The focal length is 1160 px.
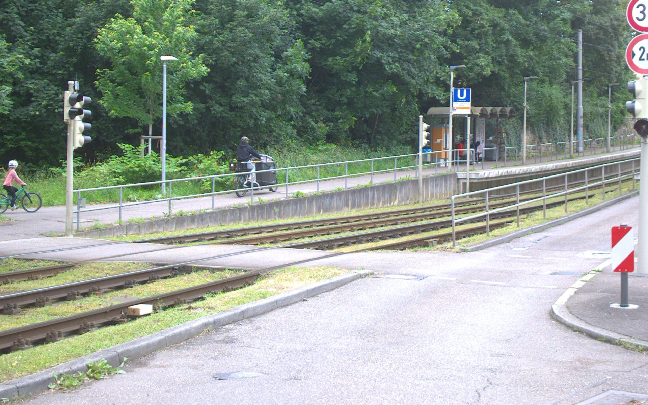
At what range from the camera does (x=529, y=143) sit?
62.2 metres

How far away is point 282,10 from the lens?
39333 millimetres

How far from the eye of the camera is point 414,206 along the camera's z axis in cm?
3911

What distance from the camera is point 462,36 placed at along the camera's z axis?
56900mm

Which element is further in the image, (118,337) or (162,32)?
(162,32)

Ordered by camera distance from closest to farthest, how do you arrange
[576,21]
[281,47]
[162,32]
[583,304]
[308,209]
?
1. [583,304]
2. [308,209]
3. [162,32]
4. [281,47]
5. [576,21]

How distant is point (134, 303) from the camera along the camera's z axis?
14293 millimetres

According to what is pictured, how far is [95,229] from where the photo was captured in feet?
82.5

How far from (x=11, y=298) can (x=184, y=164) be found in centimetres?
2214

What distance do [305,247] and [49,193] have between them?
12.7 meters

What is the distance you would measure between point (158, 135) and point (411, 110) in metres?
15.4

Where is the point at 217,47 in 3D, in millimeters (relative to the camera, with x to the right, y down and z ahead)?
(-3640, -5219, 40171)

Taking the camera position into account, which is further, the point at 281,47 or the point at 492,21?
the point at 492,21

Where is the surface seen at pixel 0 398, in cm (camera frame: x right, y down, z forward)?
(-205, 127, 736)

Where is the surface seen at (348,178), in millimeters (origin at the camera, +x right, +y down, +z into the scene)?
(967, -718, 41929)

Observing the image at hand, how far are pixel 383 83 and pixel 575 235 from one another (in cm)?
2555

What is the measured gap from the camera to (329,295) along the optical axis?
14.4m

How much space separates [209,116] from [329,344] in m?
30.6

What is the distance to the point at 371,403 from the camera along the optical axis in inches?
314

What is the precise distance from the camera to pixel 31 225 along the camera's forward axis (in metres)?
25.5

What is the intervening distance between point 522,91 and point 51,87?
30950mm

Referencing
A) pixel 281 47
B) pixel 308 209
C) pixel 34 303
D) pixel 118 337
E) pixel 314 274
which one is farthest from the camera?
pixel 281 47

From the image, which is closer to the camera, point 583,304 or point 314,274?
point 583,304
